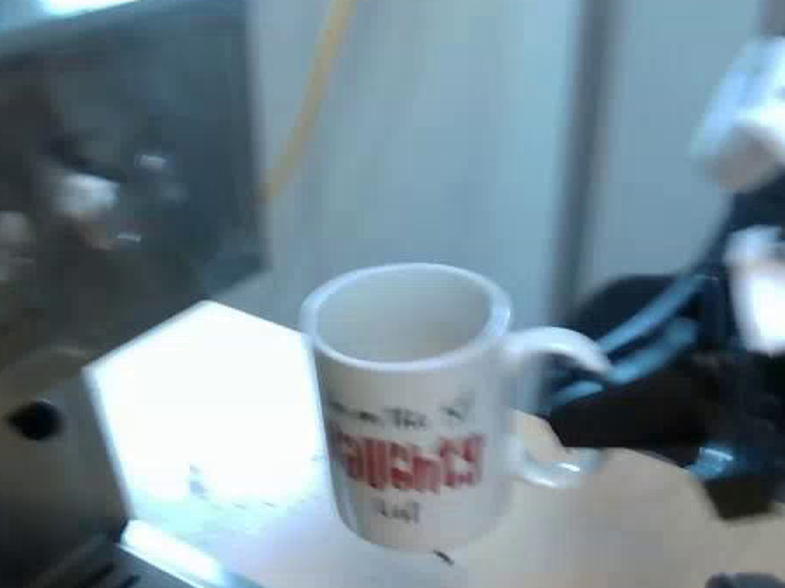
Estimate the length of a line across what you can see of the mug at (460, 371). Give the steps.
Physical size ~ 11.1 cm
Endpoints: (441, 265), (490, 528)
Apparent size = sqrt((490 - 441)**2 + (528 - 265)**2) = 268 px
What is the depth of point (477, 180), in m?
1.352
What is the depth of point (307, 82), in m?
1.441
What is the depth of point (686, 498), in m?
0.638
